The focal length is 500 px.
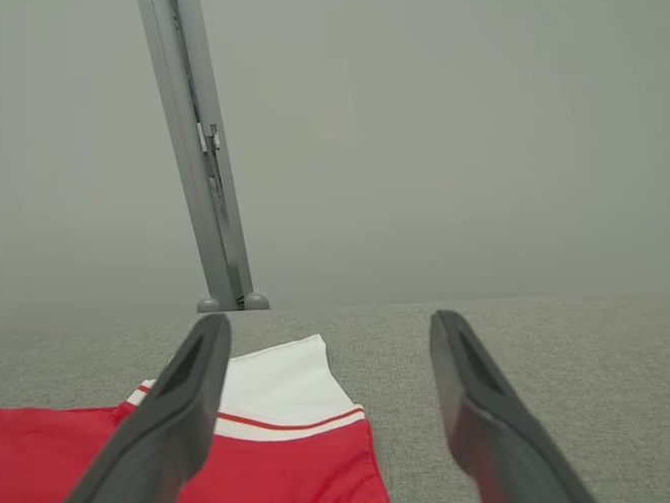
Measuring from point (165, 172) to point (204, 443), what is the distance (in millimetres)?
670

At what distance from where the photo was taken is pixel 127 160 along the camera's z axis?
696 millimetres

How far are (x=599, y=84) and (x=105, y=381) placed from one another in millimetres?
628

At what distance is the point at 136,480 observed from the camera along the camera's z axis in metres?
0.065

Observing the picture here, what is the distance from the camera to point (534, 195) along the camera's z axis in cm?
67.5

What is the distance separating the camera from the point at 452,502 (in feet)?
0.803

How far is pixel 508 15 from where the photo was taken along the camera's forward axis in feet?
1.955

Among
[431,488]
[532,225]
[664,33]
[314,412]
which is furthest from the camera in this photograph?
[532,225]

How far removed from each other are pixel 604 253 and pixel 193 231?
58.5 cm

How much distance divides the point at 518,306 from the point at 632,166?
0.337 metres

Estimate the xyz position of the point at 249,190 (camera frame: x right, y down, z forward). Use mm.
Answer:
(-124, -86, 712)

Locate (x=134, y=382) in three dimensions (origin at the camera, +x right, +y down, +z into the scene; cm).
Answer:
(-15.0, 9.8, 36.0)

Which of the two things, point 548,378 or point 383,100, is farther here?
point 383,100

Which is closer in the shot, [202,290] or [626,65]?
[626,65]

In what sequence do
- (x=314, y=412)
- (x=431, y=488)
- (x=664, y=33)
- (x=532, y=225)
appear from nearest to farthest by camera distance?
(x=431, y=488)
(x=314, y=412)
(x=664, y=33)
(x=532, y=225)

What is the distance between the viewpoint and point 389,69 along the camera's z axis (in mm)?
632

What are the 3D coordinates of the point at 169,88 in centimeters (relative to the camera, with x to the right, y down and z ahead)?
(-21.8, -21.3, 65.9)

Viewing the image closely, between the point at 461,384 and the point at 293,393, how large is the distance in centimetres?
25.4

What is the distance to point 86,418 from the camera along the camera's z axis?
31.7 centimetres

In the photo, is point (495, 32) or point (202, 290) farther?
point (202, 290)

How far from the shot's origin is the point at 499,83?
625 mm

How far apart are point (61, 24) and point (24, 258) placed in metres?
0.358

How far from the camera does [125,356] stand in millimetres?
404
